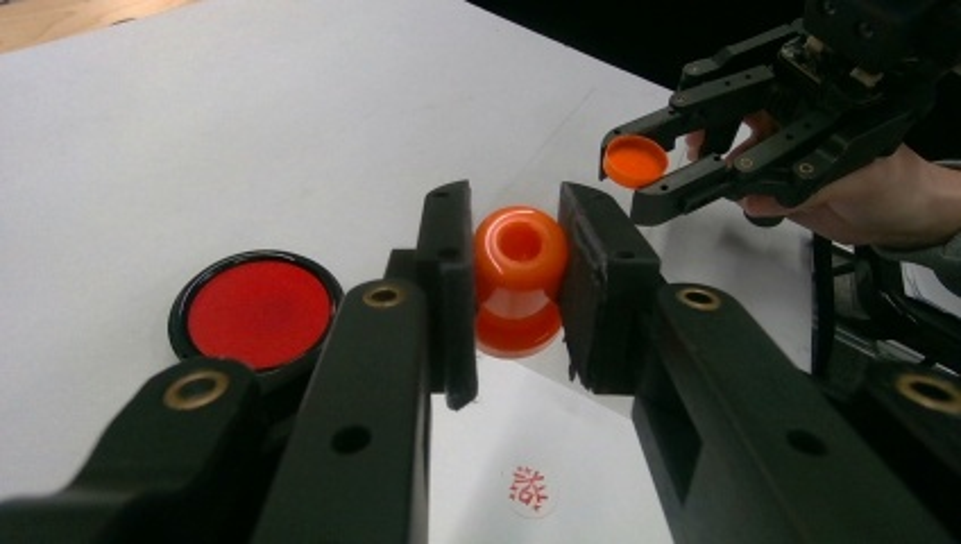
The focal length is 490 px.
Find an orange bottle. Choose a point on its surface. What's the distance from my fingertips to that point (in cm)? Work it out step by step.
Where the fingertips would meet: at (502, 250), depth ≈ 10.8 cm
Orange bottle: at (517, 236), depth ≈ 10.2 cm
Forward = object depth - fingertip depth = 10.2 - 10.8 = -0.6 cm
Right of the fingertips ≈ 0.3 cm
Down from the fingertips ≈ -0.3 cm
Distance = √(forward² + right² + down²) = √((-0.6)² + 0.3² + (-0.3)²) = 0.7 cm
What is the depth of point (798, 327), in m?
0.288
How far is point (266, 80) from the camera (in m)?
0.333
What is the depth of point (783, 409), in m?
0.055
